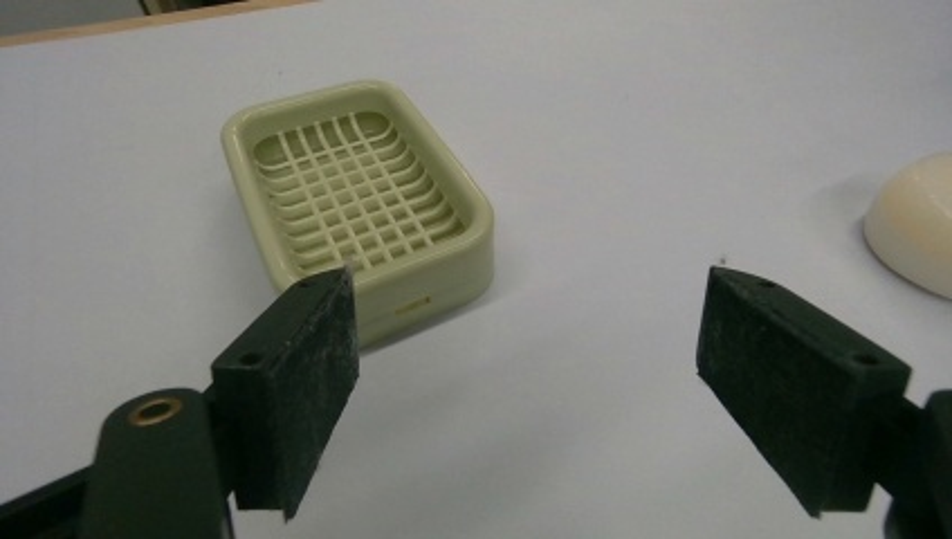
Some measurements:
> gripper aperture needed for the dish (millimeters)? Answer in JSON.
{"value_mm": 84}
> Taking depth into account, what's the distance between the soap located at (914, 225) and the dish located at (360, 203) (millimeters)? Answer in JSON.
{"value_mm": 231}
> Range to the soap (millimeters)? Answer in JSON.
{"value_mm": 200}
